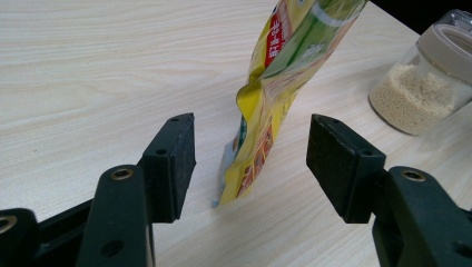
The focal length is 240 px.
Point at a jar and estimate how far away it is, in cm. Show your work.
Location: (423, 83)
Endpoints: (408, 51), (466, 104)
Size in pixels = √((466 - 408)² + (104 - 51)²) = 79 px
Actual size ≈ 7.5 cm
Depth = focal length × actual size / size in pixels = 240 × 7.5 / 79 = 22.8 cm
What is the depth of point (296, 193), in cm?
18.6
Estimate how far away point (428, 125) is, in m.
0.26
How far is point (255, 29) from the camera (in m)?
0.33
